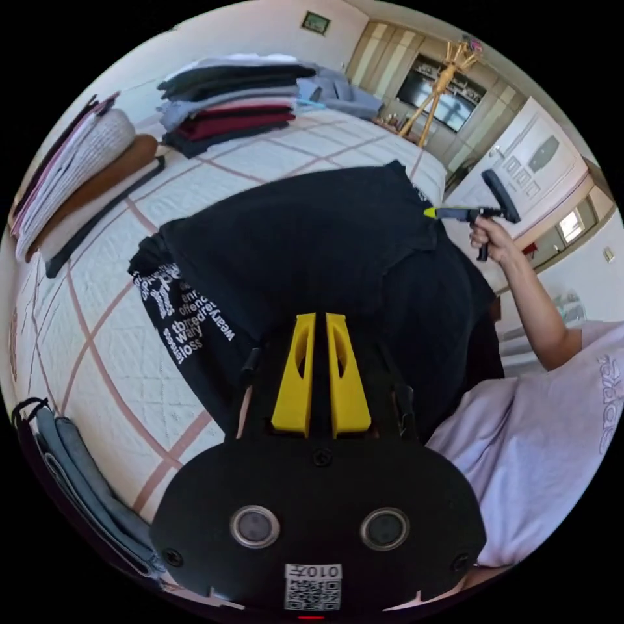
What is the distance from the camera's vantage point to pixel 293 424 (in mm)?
61

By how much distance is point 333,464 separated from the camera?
0.146 ft

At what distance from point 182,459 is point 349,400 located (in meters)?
0.18

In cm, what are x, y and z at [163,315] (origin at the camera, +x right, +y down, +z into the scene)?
(-14.6, -0.3, 14.1)

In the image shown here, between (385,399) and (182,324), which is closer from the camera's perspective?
(385,399)

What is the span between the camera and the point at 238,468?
0.138ft

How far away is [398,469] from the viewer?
41 millimetres

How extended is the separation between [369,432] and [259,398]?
0.154 ft

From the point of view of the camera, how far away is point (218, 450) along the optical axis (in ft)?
0.15

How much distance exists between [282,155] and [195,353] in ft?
1.37

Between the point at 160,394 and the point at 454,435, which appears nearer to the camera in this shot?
the point at 160,394

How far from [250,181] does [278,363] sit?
0.32 metres

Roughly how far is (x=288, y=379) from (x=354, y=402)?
3.0 centimetres

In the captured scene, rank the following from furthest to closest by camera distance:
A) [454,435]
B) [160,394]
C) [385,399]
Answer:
1. [454,435]
2. [160,394]
3. [385,399]

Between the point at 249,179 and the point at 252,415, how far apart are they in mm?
346

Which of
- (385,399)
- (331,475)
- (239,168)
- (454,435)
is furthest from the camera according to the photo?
(239,168)

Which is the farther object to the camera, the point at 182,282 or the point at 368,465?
the point at 182,282

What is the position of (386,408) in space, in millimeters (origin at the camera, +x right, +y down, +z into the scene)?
(29, 36, 66)

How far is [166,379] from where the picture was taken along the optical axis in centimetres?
13.8

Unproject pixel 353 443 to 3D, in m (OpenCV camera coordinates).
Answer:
(0.013, 0.040, 0.050)

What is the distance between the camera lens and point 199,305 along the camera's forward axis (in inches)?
6.42

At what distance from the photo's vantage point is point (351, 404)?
0.07 meters

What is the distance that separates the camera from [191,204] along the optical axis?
21.3 cm
